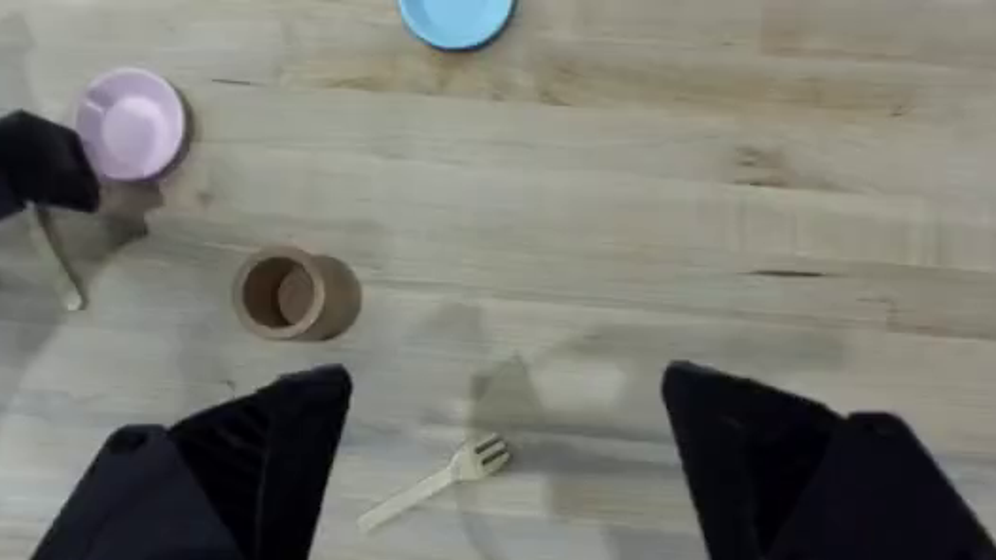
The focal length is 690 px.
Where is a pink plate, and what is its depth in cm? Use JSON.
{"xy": [135, 125], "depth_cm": 48.3}
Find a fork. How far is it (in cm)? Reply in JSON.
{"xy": [434, 481], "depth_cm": 46.7}
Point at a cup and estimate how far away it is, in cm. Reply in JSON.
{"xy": [292, 294], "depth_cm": 45.9}
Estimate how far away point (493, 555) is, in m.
0.466
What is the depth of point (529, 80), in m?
0.479
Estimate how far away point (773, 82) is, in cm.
47.3
